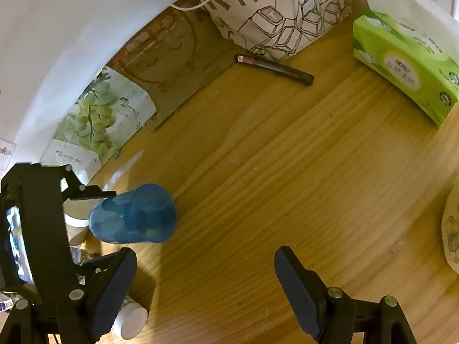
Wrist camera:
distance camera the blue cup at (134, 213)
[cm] around 20.5 cm
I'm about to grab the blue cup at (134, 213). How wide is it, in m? around 0.057 m
